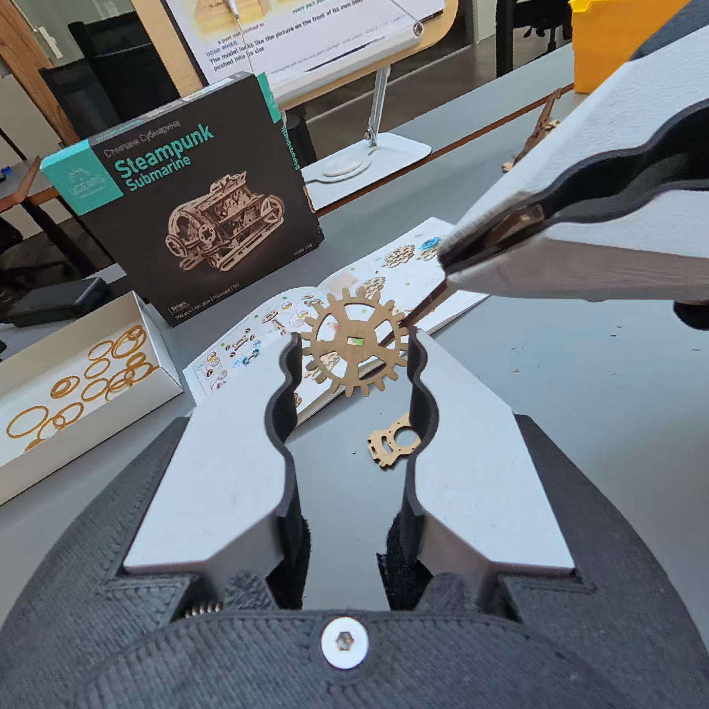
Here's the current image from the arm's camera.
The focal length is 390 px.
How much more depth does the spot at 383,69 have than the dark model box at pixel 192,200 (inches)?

5.3 inches

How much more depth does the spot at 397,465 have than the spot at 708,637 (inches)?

3.5 inches

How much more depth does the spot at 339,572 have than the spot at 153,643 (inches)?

6.2 inches

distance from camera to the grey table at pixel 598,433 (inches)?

8.6 inches

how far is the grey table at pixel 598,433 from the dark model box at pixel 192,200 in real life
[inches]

14.7 inches

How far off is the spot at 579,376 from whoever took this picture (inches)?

9.8 inches

